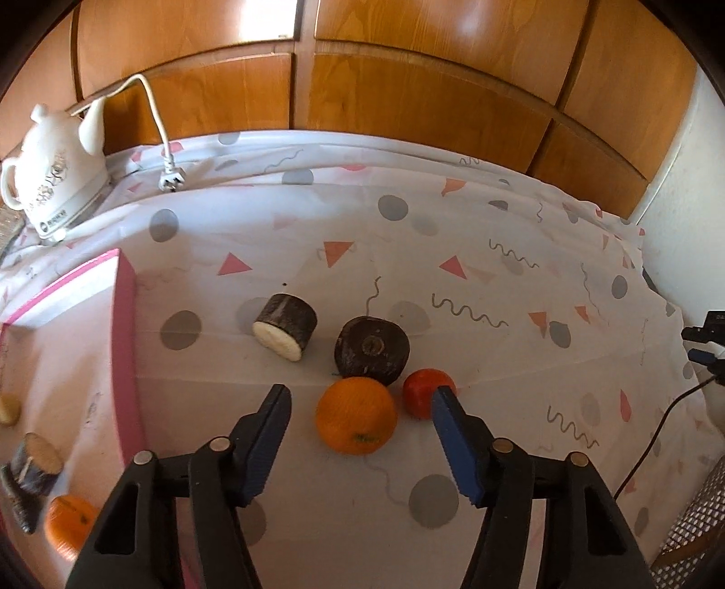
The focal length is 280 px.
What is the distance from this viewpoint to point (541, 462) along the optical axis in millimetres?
66

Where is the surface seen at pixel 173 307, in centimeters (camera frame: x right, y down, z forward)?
(-13.1, -0.6, 16.4)

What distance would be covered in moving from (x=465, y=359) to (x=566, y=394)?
101 mm

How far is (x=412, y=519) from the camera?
115 mm

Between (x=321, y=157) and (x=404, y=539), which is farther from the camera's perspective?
(x=321, y=157)

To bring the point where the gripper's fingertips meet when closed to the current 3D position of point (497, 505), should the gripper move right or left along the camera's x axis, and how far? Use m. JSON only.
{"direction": "right", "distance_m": 0.033}

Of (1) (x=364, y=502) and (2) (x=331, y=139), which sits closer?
(1) (x=364, y=502)

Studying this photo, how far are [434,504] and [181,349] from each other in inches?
6.87

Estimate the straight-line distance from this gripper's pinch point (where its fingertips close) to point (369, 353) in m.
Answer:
0.025

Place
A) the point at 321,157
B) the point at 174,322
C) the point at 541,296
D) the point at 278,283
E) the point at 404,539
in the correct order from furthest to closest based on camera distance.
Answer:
the point at 321,157 → the point at 541,296 → the point at 278,283 → the point at 174,322 → the point at 404,539

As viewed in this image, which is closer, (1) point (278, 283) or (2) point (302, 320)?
(2) point (302, 320)

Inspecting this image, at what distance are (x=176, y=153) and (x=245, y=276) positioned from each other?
0.883 feet

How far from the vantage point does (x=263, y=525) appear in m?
0.102

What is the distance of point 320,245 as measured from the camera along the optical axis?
0.223 meters

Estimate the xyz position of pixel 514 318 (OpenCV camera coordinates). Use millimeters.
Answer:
(130, 2, 211)

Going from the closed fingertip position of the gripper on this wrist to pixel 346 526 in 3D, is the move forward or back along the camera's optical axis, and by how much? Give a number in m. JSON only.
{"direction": "back", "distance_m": 0.021}

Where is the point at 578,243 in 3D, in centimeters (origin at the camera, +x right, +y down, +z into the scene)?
(31.5, -10.4, 30.1)

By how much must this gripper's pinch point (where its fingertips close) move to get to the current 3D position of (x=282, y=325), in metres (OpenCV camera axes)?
(-0.040, -0.030, 0.011)

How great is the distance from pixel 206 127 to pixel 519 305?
44.4cm

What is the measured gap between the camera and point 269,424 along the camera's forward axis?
3.33 inches

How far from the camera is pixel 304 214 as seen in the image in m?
0.238

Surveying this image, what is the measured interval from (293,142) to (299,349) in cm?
29.2

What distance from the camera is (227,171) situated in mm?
273

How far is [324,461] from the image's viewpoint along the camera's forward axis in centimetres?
12.9

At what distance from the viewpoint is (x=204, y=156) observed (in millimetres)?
290

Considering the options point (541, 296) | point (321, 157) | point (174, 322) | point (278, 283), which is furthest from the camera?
point (321, 157)

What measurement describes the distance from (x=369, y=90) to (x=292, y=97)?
10.1 cm
